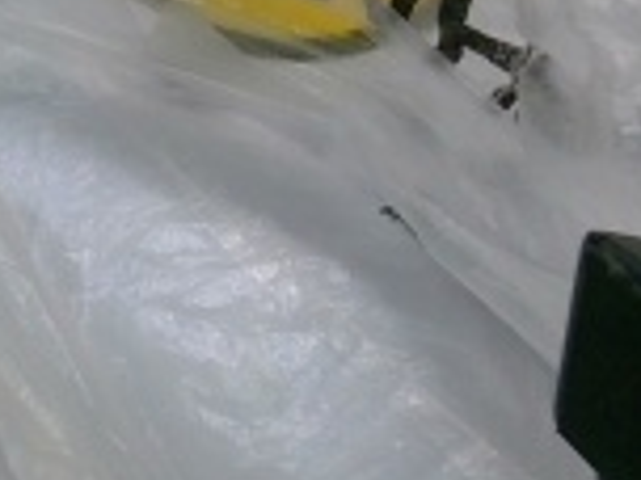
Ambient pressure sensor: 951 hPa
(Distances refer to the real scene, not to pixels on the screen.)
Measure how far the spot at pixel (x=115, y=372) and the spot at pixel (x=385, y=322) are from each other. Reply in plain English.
Roughly 6.1 centimetres in a straight line.
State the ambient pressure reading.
951 hPa
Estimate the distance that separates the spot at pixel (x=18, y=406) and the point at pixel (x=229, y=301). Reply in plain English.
5.5 centimetres or so.
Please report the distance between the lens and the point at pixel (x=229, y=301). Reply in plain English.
Looks like 21.6 centimetres.
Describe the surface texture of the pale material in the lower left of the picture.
wrinkled and shiny
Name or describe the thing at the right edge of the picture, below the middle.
a dark, blocky gripper finger
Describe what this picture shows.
A blurry close-up shows wrinkled, translucent whitish plastic with a yellow object and dark marks near the top and a dark blocky shape at the right edge.
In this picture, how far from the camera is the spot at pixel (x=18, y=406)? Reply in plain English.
Depth: 19.2 centimetres.
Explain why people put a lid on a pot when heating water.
A lid traps heat and steam so the water boils sooner.
